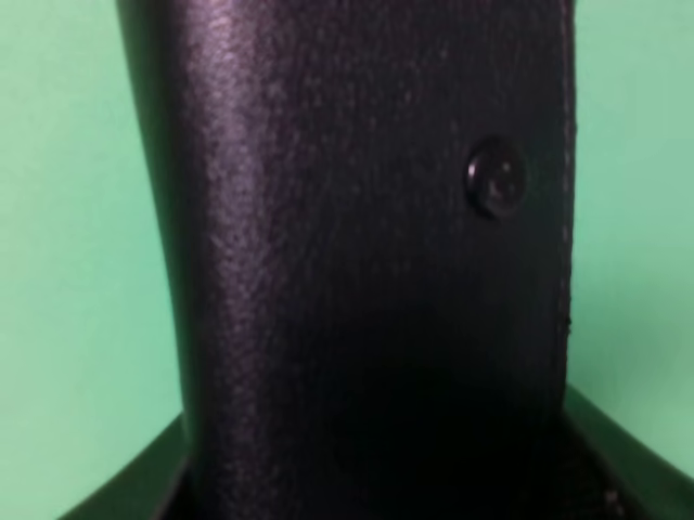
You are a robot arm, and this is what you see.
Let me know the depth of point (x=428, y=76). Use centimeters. Close to 6.6 centimeters.
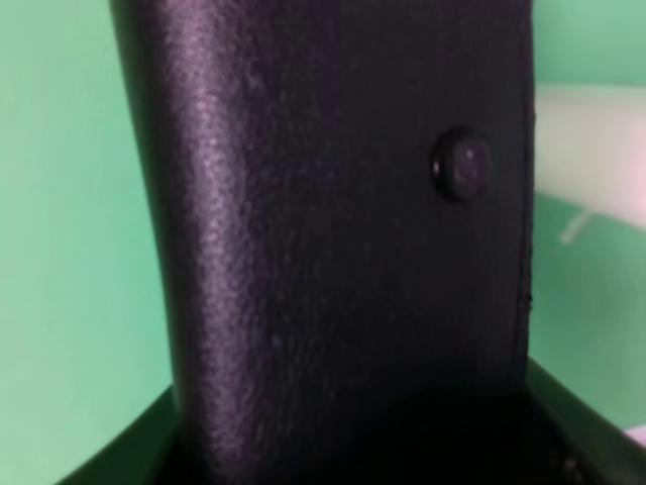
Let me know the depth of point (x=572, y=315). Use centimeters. Close to 37.0 centimeters.
